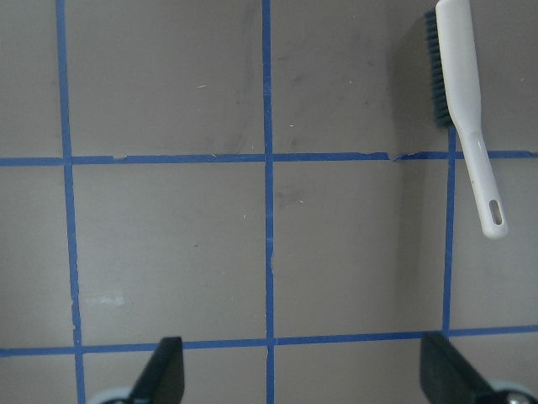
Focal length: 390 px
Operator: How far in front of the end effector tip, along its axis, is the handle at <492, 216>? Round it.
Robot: 27 centimeters
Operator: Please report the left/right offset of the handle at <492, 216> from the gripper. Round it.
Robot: right by 23 centimeters
